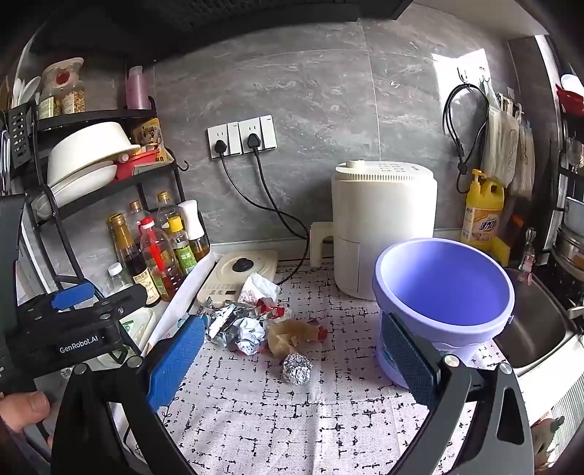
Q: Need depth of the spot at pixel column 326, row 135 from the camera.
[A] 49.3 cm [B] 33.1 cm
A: [A]
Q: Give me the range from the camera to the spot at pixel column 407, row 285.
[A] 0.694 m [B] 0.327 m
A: [B]
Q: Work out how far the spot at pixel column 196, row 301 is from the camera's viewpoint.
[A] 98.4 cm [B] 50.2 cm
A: [B]
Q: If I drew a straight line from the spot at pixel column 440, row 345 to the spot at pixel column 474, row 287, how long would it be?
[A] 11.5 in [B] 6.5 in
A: [B]
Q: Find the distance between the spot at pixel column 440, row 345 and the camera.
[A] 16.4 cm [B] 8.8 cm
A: [A]
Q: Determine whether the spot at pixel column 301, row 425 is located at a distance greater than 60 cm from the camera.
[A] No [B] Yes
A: [A]
